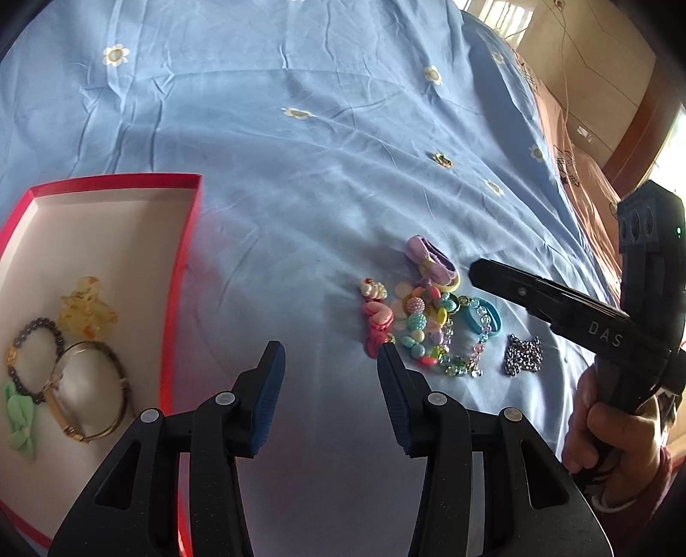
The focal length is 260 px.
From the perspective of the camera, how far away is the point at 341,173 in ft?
0.830

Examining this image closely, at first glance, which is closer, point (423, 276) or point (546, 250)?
point (423, 276)

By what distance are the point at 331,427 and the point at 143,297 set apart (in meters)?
0.141

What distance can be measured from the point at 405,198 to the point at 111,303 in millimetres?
278

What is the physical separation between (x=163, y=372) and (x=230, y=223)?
0.132m

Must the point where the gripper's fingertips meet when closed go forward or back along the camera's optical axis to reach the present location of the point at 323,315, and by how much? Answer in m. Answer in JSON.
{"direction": "forward", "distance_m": 0.040}

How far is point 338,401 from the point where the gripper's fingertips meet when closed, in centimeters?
3.3

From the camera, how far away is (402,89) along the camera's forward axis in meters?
0.395

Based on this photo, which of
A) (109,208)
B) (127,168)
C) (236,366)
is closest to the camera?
(236,366)

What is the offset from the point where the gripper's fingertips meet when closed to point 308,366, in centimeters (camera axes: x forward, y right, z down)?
(1.6, -1.2, 1.4)

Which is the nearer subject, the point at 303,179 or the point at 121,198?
the point at 121,198

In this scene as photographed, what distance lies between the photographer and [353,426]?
0.423 ft

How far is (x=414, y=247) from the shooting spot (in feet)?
0.679

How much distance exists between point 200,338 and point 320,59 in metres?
0.462

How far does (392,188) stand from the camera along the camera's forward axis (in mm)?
261

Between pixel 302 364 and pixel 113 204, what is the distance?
0.212 m

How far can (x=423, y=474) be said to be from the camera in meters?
0.115

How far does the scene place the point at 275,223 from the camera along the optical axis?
0.208 meters

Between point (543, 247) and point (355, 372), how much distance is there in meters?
0.349

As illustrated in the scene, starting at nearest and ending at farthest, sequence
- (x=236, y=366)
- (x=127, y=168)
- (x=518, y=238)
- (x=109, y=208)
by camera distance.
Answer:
(x=236, y=366) < (x=109, y=208) < (x=127, y=168) < (x=518, y=238)

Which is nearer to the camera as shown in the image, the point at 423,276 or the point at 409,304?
the point at 409,304

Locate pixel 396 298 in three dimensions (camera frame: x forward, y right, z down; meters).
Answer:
(0.193, 0.050, 0.013)

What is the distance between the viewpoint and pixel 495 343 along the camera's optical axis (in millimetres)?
186

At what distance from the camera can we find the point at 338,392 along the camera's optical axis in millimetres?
140

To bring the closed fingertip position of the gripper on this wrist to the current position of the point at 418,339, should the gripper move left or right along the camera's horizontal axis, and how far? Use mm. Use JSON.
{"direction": "right", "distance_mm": 60}

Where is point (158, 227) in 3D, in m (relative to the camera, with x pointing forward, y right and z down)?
(0.172, -0.134, -0.042)

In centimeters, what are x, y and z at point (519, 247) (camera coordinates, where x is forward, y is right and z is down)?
(27.0, 23.8, -4.2)
